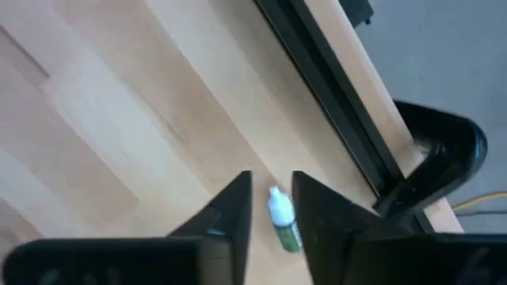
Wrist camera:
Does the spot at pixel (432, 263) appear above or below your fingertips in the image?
In the image, the spot at pixel (432, 263) is below the fingertips.
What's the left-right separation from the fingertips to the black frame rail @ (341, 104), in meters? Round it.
Best guess: 0.04 meters right.
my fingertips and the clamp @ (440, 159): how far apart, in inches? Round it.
Close to 5 inches.
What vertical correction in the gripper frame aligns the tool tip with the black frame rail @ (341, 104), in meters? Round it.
For the arm to point straight at the black frame rail @ (341, 104), its up/down shift in the gripper's frame is 0.02 meters up.
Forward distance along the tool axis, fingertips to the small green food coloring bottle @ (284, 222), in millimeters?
Still 63 millimeters.
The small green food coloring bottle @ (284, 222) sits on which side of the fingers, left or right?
Hmm, right.
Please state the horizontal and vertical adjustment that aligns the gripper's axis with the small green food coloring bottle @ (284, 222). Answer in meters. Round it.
The gripper should go 0.01 meters right and 0.07 meters down.
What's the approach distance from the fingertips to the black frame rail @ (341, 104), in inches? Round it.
2 inches.
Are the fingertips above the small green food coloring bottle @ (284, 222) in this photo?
Yes.
